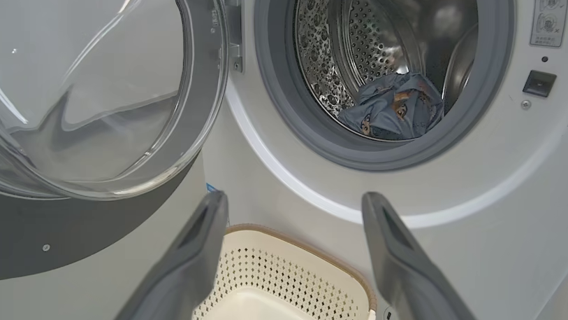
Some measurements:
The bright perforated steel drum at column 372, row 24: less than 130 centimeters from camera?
Yes

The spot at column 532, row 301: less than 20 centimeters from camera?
No

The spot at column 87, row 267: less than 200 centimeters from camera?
Yes

